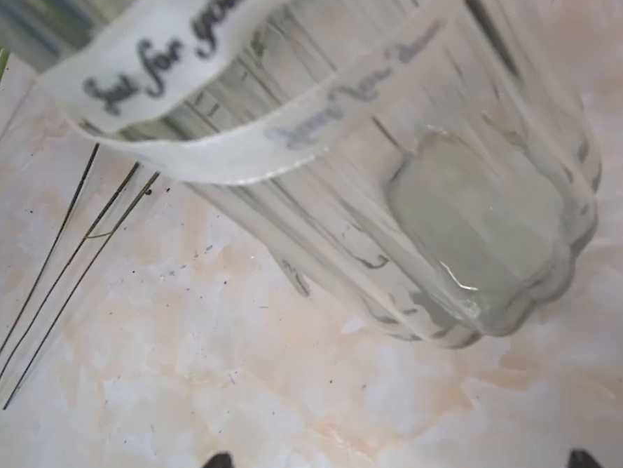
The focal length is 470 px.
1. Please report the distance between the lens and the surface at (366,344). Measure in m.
about 0.196 metres
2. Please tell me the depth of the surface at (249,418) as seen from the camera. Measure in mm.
about 218 millimetres
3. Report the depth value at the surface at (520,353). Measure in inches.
about 6.3 inches
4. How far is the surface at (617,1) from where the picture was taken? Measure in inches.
about 6.8 inches
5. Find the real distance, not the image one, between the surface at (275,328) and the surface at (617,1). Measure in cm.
about 19.9 centimetres
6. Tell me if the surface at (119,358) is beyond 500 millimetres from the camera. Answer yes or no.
no
